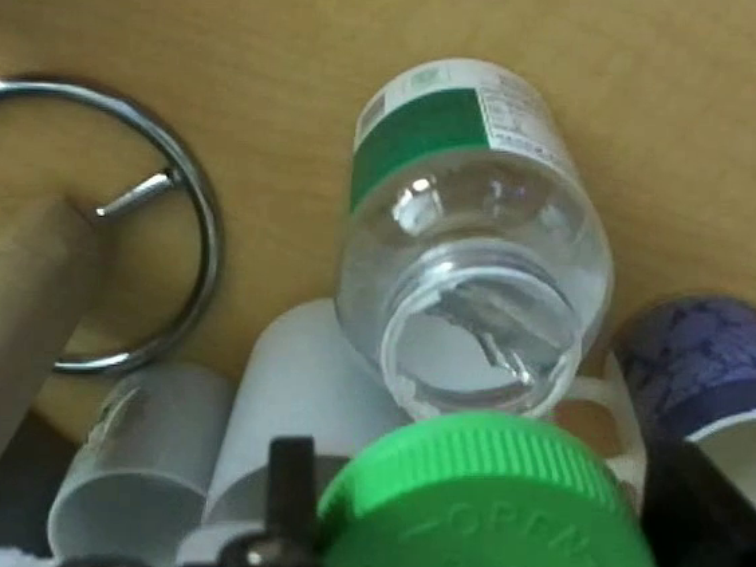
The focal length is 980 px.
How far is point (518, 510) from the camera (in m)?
0.15
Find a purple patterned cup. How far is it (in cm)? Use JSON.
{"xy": [723, 385], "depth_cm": 34.8}
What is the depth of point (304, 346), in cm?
38.0
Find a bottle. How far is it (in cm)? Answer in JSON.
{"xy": [479, 258], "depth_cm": 26.1}
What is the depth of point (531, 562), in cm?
15.5
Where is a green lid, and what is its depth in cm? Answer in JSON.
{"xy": [479, 522], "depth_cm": 15.4}
